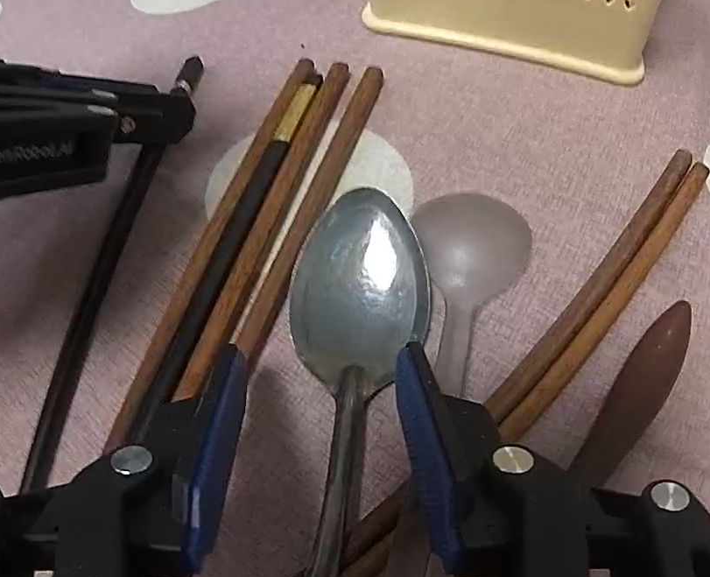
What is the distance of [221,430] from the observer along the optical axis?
95mm

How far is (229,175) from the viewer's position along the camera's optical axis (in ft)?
0.586

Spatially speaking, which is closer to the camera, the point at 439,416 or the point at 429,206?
the point at 439,416

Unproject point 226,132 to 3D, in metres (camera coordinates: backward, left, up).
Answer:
(-0.191, 0.048, 0.058)

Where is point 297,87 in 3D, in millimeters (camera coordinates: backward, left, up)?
(-195, 22, 76)

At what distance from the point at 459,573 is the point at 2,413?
133mm

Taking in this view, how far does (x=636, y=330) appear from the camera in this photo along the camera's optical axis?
14.1 centimetres

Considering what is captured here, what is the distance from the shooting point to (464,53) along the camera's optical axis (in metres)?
0.213

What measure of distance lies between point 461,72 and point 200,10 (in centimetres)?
14.4

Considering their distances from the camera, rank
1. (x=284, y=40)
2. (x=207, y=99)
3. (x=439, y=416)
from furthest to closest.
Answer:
(x=284, y=40)
(x=207, y=99)
(x=439, y=416)

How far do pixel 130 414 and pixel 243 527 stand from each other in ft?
0.137

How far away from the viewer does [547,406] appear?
130 mm

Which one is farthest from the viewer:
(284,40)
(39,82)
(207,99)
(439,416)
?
(284,40)

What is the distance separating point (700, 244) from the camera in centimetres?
15.5

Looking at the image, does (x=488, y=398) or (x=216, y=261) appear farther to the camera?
(x=216, y=261)

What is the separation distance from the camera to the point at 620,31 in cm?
18.2

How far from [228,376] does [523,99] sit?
156mm

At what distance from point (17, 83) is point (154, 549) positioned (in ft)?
0.500

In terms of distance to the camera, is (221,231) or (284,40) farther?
(284,40)

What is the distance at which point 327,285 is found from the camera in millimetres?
136

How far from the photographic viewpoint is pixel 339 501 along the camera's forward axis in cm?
11.7

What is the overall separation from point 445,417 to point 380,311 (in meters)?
0.042

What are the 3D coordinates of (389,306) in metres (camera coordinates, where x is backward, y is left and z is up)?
(-0.134, -0.008, -0.004)
